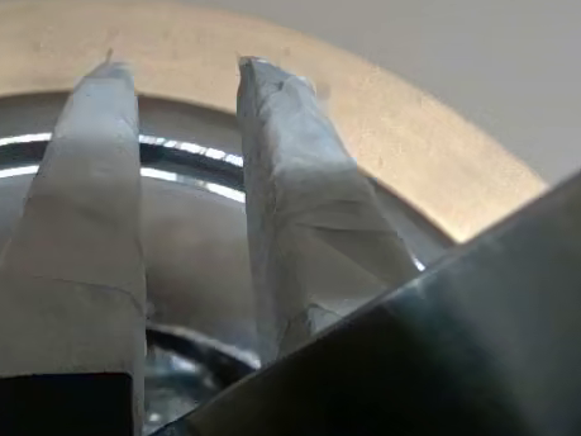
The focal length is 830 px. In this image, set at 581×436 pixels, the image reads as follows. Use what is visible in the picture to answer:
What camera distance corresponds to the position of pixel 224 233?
0.697 ft

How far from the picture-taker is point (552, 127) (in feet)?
0.825

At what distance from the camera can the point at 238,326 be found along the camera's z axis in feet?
0.675

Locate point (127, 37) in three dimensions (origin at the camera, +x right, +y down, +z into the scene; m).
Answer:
(-0.043, -0.048, 0.214)

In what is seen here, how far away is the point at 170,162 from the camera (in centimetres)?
21.2

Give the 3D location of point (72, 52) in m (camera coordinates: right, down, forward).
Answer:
(-0.057, -0.043, 0.209)

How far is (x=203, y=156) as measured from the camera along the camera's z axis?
0.696 feet

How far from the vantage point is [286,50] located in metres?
0.226

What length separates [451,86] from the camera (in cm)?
24.8

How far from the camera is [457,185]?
0.738ft

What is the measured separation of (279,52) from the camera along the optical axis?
0.742 feet

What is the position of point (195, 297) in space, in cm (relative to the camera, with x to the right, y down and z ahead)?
(-2.4, 1.9, 20.6)
